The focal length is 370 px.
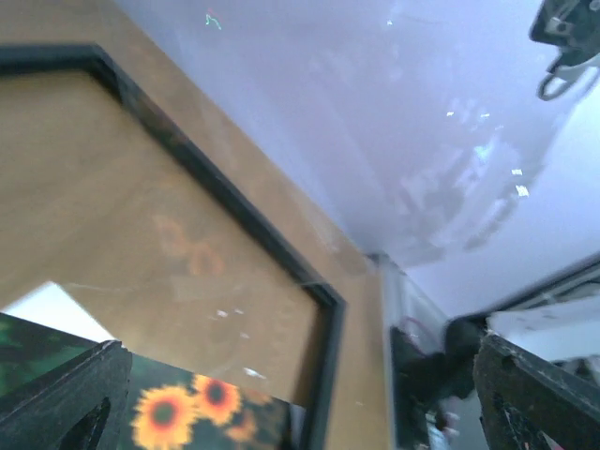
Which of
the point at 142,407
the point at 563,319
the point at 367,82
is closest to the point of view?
the point at 142,407

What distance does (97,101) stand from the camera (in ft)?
1.320

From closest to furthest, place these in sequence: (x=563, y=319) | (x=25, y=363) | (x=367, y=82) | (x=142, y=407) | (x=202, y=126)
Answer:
(x=25, y=363), (x=142, y=407), (x=563, y=319), (x=202, y=126), (x=367, y=82)

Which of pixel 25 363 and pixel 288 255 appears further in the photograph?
pixel 288 255

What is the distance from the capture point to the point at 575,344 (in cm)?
42.0

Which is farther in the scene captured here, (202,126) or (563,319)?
(202,126)

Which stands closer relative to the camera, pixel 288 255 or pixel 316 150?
pixel 288 255

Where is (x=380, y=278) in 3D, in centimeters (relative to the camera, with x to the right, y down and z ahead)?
(15.8, 9.7, 71.4)

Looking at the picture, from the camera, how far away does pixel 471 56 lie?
0.569m

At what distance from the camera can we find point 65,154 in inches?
13.06

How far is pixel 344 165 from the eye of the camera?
0.691 meters

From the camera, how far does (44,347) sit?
0.233m

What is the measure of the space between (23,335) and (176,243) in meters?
0.159

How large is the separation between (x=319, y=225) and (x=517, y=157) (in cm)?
37.1

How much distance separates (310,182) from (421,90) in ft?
0.830

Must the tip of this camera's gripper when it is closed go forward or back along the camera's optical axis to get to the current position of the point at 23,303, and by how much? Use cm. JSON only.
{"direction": "forward", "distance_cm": 14.4}

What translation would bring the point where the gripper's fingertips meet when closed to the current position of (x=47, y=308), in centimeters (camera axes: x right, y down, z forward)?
(-17.2, 2.0, 15.3)

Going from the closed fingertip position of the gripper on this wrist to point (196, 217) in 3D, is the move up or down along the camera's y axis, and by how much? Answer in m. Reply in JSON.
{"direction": "up", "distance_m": 0.047}

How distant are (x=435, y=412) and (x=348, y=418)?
0.221 meters

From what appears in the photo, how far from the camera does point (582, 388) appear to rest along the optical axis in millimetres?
64

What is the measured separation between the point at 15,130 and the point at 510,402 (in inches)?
15.15

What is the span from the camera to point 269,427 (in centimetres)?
32.6

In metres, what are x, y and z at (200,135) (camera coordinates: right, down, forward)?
(-0.140, -0.133, 0.524)

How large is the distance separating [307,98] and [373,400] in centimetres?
48.3

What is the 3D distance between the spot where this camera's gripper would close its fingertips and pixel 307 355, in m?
0.345

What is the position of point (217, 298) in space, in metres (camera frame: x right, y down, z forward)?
(-0.081, 0.070, 0.369)

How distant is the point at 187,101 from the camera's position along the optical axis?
55.1cm
